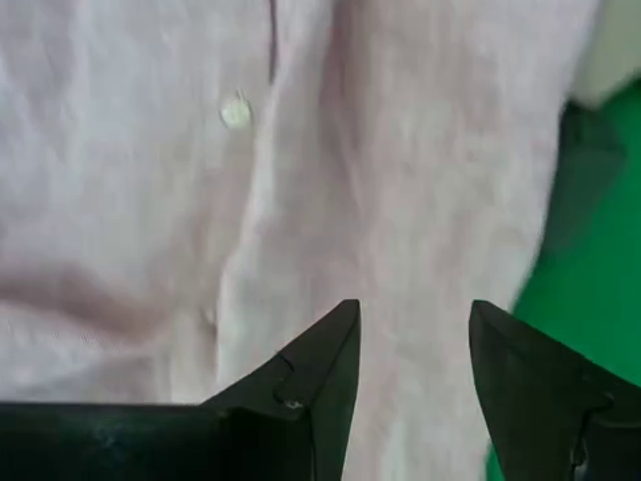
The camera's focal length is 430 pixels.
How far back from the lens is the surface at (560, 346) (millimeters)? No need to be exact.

About 74 mm.

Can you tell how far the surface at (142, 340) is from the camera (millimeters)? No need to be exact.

It's roughly 220 mm from the lens.

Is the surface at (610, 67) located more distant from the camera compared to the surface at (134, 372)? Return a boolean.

false

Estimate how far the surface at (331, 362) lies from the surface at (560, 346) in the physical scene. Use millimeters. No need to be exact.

roughly 42 mm

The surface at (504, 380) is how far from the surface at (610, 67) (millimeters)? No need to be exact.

Roughly 134 mm in a straight line.

